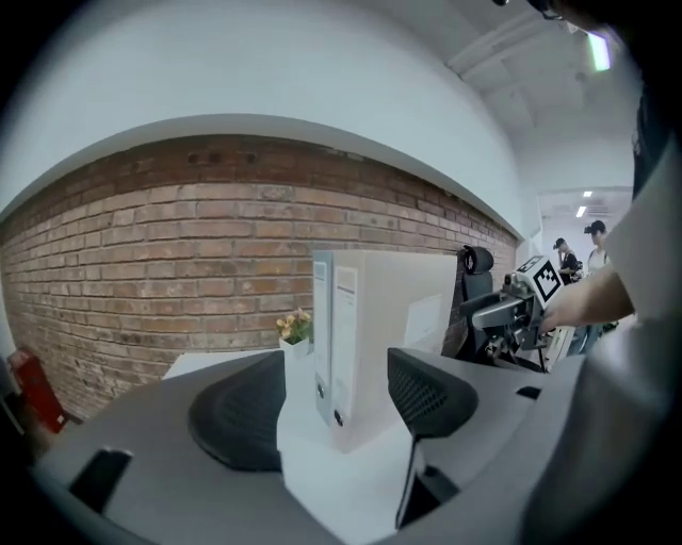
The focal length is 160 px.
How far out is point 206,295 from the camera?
410mm

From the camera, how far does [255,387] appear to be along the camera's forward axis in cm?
6.0

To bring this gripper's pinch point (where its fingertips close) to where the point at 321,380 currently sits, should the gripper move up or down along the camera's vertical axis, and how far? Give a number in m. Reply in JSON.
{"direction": "down", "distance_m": 0.129}

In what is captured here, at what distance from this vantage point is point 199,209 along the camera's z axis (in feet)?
1.240

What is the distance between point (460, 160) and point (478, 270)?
0.626 m

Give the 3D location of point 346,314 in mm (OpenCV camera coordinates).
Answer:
(10, 47, 177)

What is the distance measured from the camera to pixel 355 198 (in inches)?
22.27

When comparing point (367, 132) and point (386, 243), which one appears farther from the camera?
point (386, 243)

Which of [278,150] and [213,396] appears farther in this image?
[278,150]

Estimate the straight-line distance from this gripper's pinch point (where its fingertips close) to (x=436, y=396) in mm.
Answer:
69

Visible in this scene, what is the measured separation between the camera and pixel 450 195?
79.1 cm

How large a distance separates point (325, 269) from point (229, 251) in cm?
38.4

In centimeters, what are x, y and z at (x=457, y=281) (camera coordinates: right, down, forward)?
(75.9, 5.7, 88.1)

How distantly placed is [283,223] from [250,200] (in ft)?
0.411

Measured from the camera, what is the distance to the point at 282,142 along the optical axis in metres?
0.441

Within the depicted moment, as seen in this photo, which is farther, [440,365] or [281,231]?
[281,231]

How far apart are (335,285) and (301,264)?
1.136ft

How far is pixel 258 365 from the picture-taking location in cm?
6.9

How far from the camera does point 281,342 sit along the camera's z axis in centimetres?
44.5

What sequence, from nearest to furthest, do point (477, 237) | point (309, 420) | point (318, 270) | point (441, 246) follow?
point (318, 270) → point (309, 420) → point (441, 246) → point (477, 237)

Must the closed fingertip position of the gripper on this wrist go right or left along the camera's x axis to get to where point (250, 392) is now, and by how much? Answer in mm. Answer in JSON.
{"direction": "left", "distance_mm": 47}

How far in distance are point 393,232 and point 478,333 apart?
736 millimetres

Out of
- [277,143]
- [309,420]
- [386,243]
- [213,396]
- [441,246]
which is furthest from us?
[441,246]

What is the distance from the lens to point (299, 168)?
1.567 ft

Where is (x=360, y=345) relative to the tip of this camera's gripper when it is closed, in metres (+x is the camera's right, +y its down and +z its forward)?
(0.017, 0.027, 0.057)

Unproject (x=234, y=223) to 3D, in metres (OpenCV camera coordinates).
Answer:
(-0.309, -0.150, 0.426)

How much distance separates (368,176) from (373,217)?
0.559 feet
